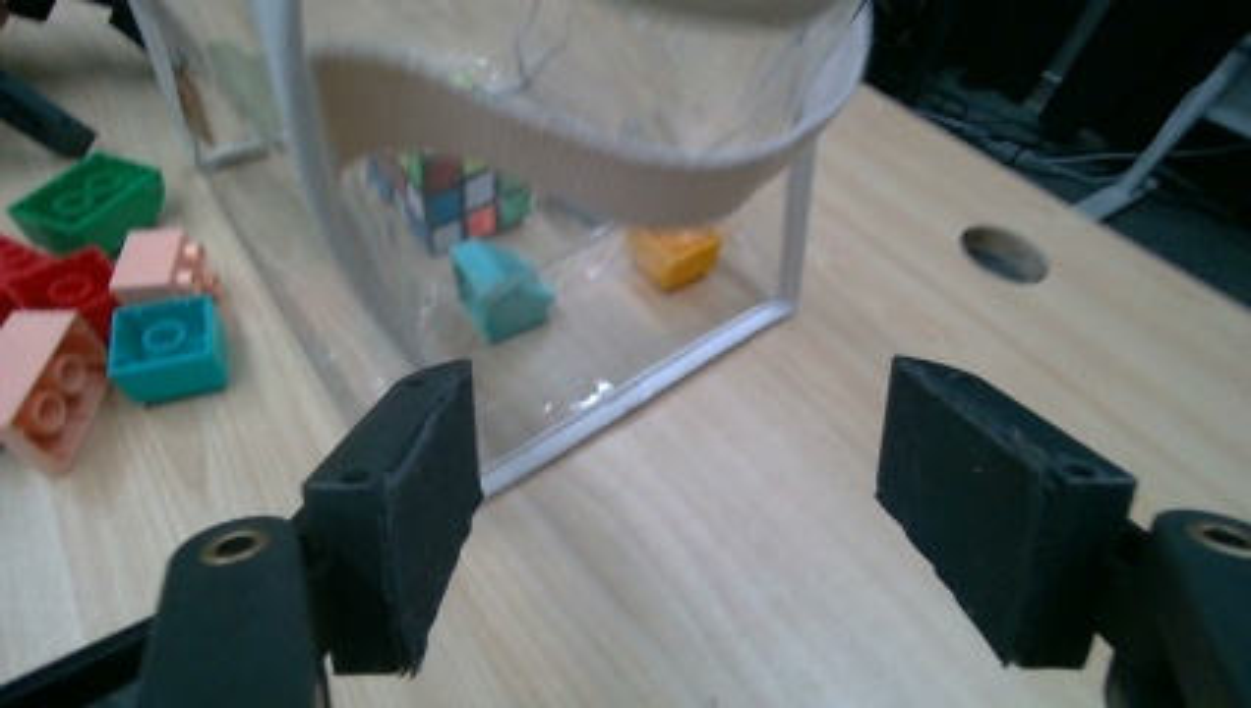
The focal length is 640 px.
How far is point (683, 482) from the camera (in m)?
0.243
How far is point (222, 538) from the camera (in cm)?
6.4
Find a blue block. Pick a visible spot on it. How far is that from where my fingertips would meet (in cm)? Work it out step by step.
Where the fingertips would meet: at (675, 403), depth ≈ 11.2 cm
Blue block: at (166, 346), depth ≈ 22.9 cm
Forward = object depth - fingertip depth = 22.9 - 11.2 = 11.7 cm
Right of the fingertips ≈ -17.3 cm
Down from the fingertips ≈ -1.2 cm
Total distance = √(forward² + right² + down²) = √(11.7² + (-17.3)² + (-1.2)²) = 20.9 cm
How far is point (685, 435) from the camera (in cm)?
25.7
